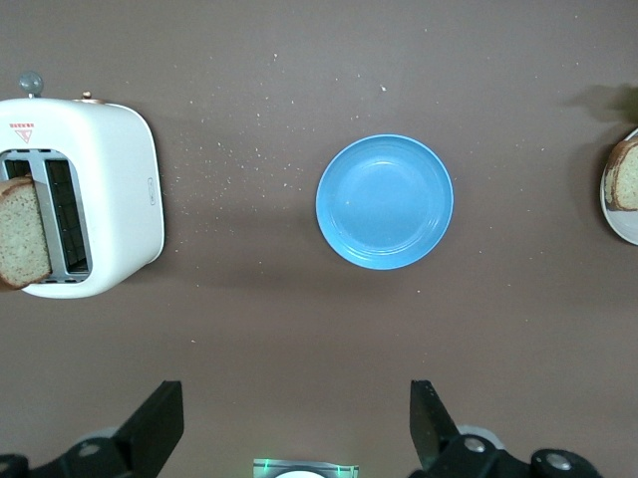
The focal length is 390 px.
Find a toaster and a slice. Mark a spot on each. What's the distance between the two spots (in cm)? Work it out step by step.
Toaster: pixel (87, 148), depth: about 40.2 cm
Slice: pixel (25, 264), depth: about 40.1 cm
Difference in the image plane: about 13.7 cm
Depth difference = 40.2 - 40.1 = 0.1 cm
Distance = sqrt(difference in the image plane^2 + depth difference^2) = sqrt(13.7^2 + 0.1^2) = 13.7 cm
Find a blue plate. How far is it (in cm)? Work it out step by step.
Pixel: (384, 193)
Edge pixels: (316, 202), (453, 202)
Span in pixels = 453 - 316 = 137 px
True span: about 19.7 cm
Depth = focal length * true span / span in pixels = 390 * 19.7 / 137 = 56.1 cm
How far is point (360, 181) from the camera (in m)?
0.565
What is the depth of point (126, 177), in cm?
46.0
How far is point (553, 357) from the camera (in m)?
0.659
